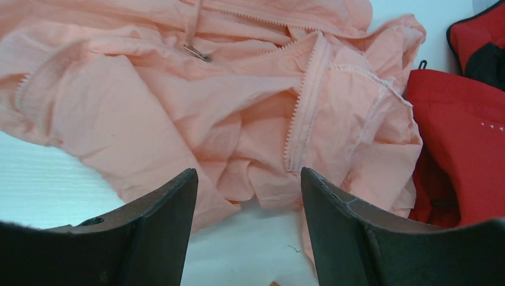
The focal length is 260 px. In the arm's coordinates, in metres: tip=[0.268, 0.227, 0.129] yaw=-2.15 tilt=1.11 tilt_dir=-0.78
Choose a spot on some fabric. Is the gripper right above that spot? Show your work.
Fabric: pixel (458, 104)
Going straight down, the gripper lands at: (220, 178)
Gap right in the picture ≈ 0.278 m
Gap up in the picture ≈ 0.089 m
Picture right, in the arm's axes = (cos(yaw), sin(yaw)) = (cos(-2.15), sin(-2.15)) = (-0.547, -0.837)
Picture up, in the arm's axes = (-sin(yaw), cos(yaw)) = (0.837, -0.547)
Move = gap right * picture right + gap up * picture up = 0.278 * (-0.547, -0.837) + 0.089 * (0.837, -0.547) = (-0.078, -0.281) m
New position = tip + move = (0.268, 0.227) + (-0.078, -0.281) = (0.190, -0.054) m
Distance to move = sqrt((-0.078)^2 + (-0.281)^2) = 0.292 m
Lined up (within 0.02 m)? 0.292 >= 0.02, so no
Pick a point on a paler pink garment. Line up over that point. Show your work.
Paler pink garment: pixel (292, 103)
Going straight down, the gripper lands at: (220, 178)
Gap right in the picture ≈ 0.057 m
Gap up in the picture ≈ 0.064 m
Picture right, in the arm's axes = (cos(yaw), sin(yaw)) = (cos(-2.15), sin(-2.15)) = (-0.547, -0.837)
Picture up, in the arm's axes = (-sin(yaw), cos(yaw)) = (0.837, -0.547)
Move = gap right * picture right + gap up * picture up = 0.057 * (-0.547, -0.837) + 0.064 * (0.837, -0.547) = (0.022, -0.083) m
New position = tip + move = (0.268, 0.227) + (0.022, -0.083) = (0.290, 0.144) m
Distance to move = sqrt(0.022^2 + (-0.083)^2) = 0.086 m
Already lined up (within 0.02 m)? 0.086 >= 0.02, so no
